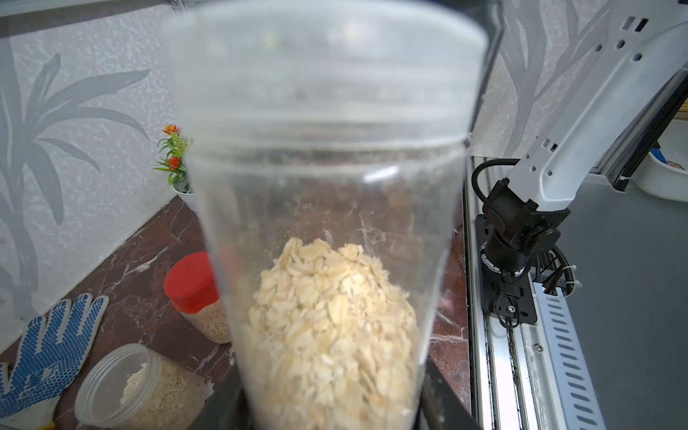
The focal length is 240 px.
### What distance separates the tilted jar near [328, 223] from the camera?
0.064 m.

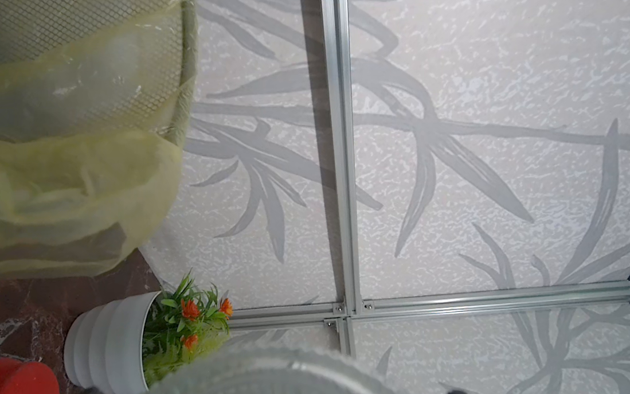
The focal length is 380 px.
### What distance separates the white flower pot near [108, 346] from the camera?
0.451 m.

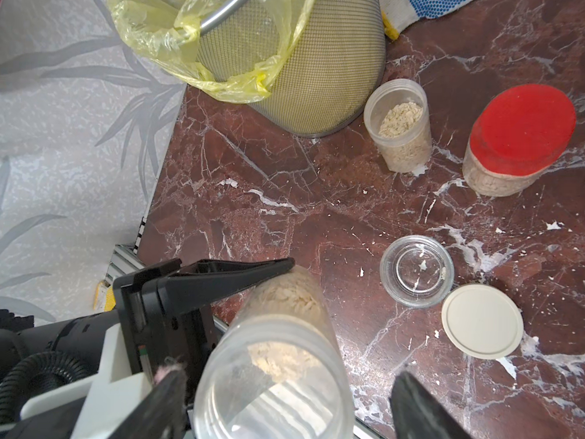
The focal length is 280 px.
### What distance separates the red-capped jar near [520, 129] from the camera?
0.247 m.

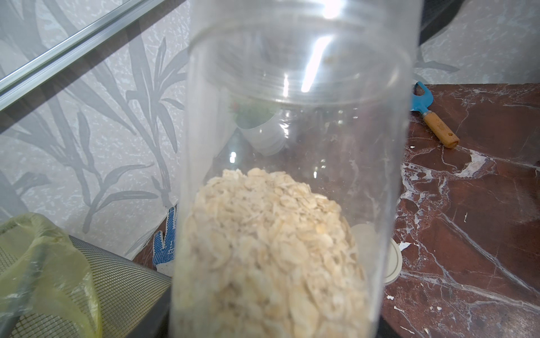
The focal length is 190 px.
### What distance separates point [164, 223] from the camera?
0.558 m.

